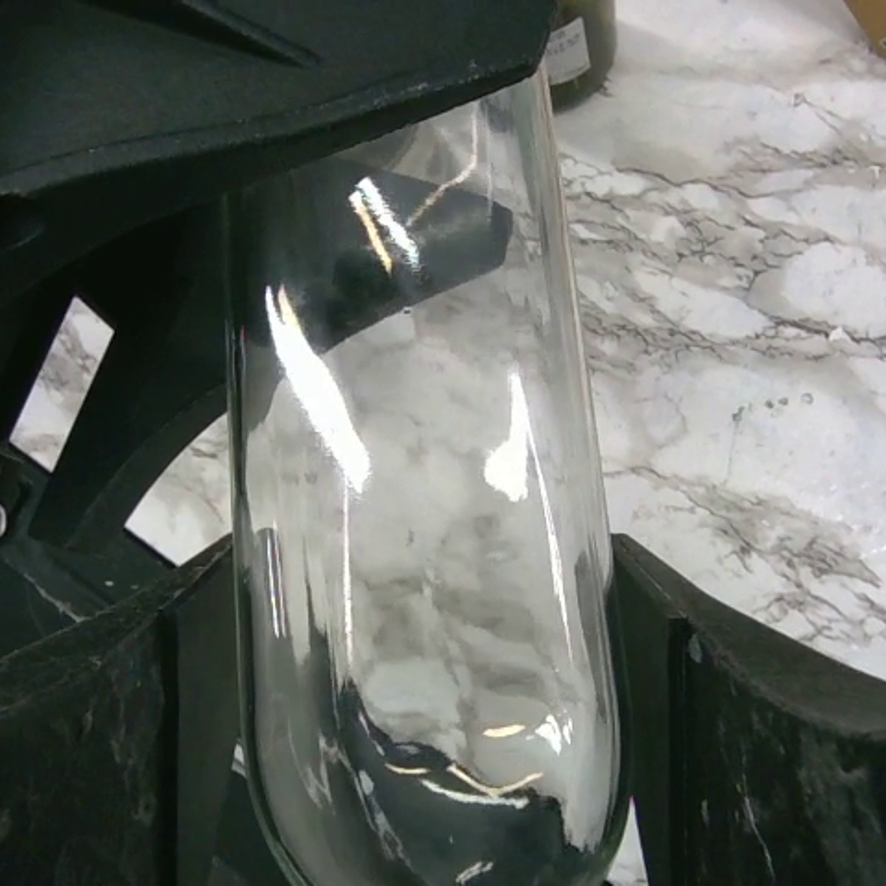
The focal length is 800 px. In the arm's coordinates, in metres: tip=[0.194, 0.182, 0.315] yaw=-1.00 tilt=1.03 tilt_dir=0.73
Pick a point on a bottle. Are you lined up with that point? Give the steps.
Bottle: at (584, 41)
Going straight down, the gripper lands at: (431, 549)
Offset right in the image ~ 0.011 m
Offset up in the image ~ 0.259 m
Image right, in the arm's axes = (cos(yaw), sin(yaw)) = (cos(-1.00), sin(-1.00)) = (0.540, -0.841)
Image up, in the arm's axes = (-sin(yaw), cos(yaw)) = (0.841, 0.540)
Move = offset right * image right + offset up * image up = 0.011 * (0.540, -0.841) + 0.259 * (0.841, 0.540) = (0.224, 0.131) m
Target = tip + move = (0.194, 0.182) + (0.224, 0.131) = (0.418, 0.313) m
Distance to move = sqrt(0.224**2 + 0.131**2) = 0.259 m
Lined up (within 0.02 m)? 0.259 >= 0.02, so no
